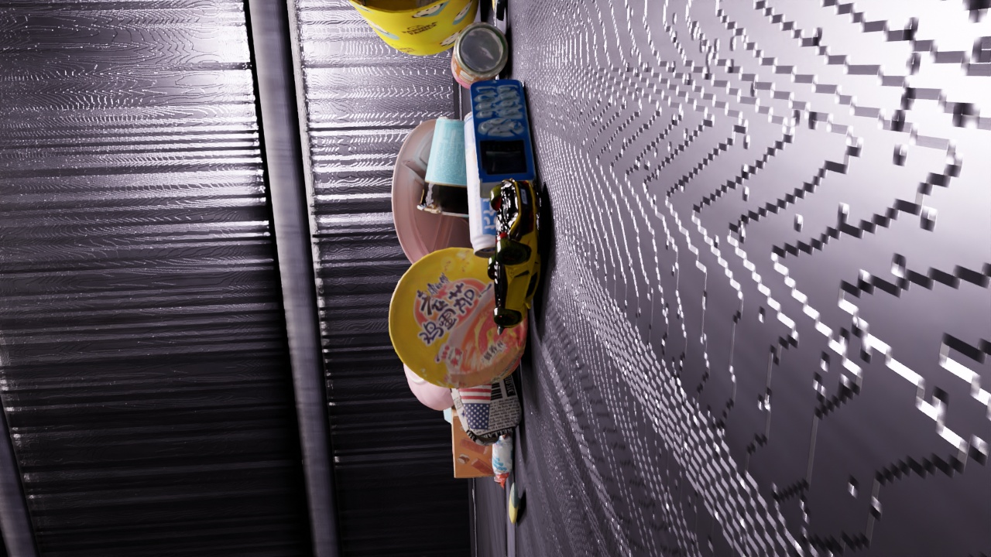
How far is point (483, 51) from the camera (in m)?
0.776
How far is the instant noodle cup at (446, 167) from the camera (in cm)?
91.8
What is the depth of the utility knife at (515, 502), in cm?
86.2
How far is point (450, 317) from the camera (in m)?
0.683
